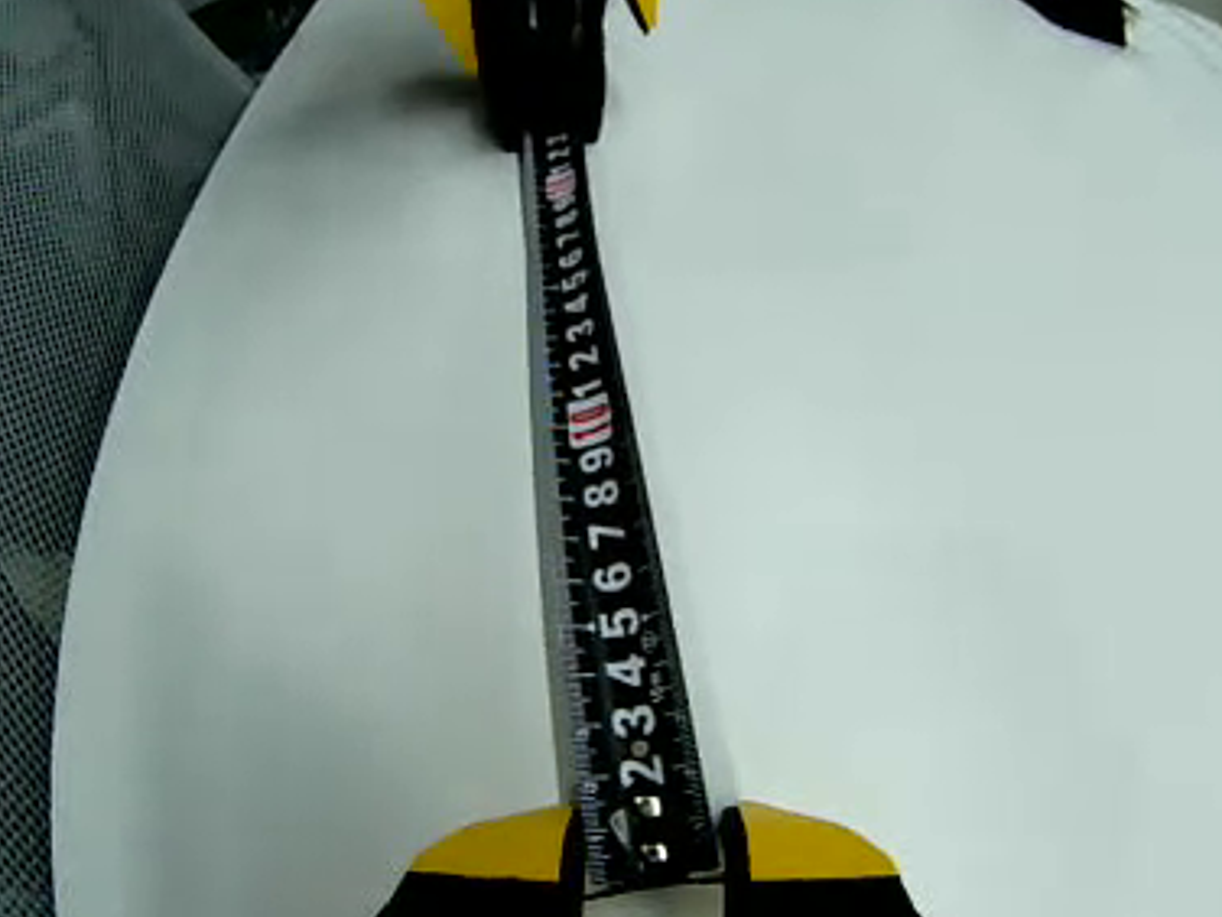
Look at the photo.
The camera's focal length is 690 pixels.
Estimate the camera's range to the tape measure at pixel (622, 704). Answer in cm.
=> 12.6 cm.
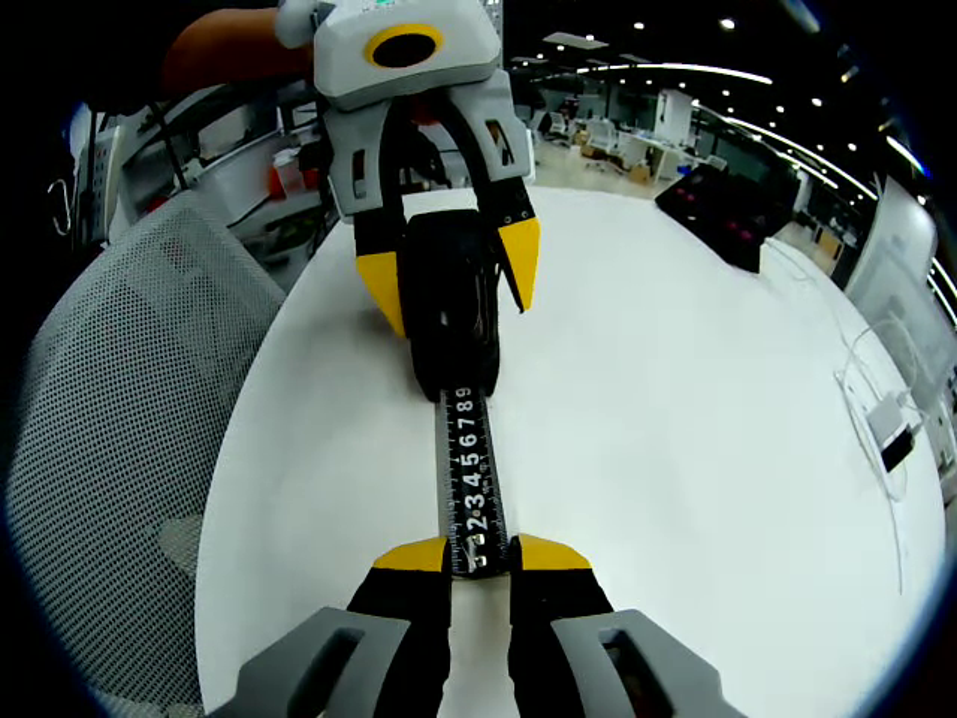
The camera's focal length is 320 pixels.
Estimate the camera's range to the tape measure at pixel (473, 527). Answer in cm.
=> 12.0 cm.
